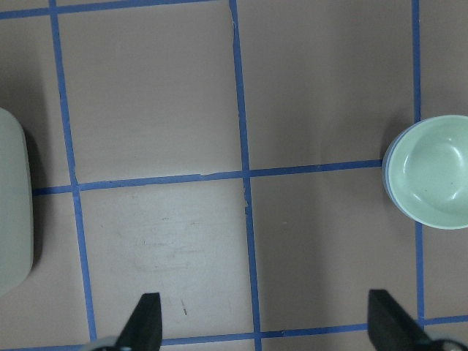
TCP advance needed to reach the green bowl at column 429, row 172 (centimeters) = 31.3
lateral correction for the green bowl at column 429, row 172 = right
